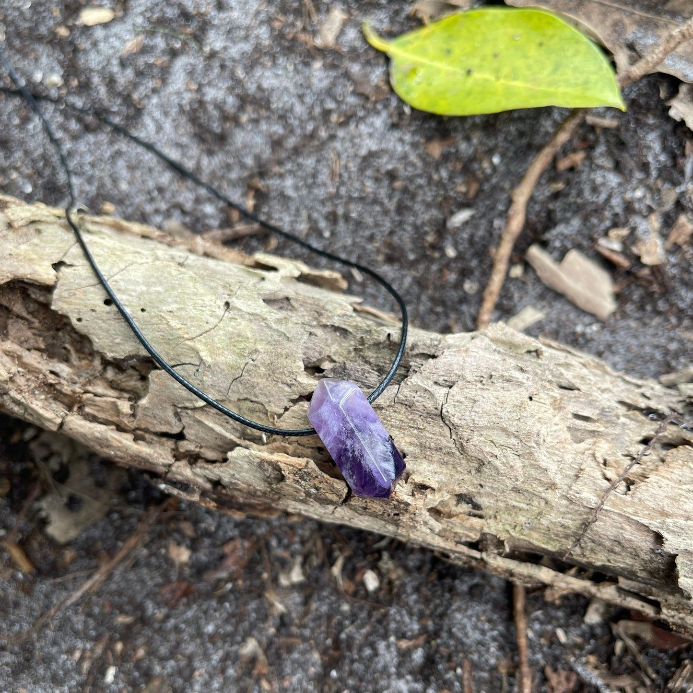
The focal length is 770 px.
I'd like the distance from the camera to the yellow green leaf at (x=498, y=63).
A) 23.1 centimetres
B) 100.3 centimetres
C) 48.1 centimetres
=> A) 23.1 centimetres
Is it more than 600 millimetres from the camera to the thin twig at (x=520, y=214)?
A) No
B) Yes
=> A) No
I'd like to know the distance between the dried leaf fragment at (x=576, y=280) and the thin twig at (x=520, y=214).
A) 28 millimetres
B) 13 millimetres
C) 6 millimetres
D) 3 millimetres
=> A) 28 millimetres
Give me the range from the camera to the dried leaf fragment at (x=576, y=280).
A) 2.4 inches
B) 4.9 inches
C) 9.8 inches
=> C) 9.8 inches
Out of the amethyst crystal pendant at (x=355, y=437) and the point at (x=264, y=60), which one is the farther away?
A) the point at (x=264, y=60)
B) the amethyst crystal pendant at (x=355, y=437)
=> A) the point at (x=264, y=60)
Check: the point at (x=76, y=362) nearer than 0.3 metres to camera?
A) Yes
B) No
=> A) Yes
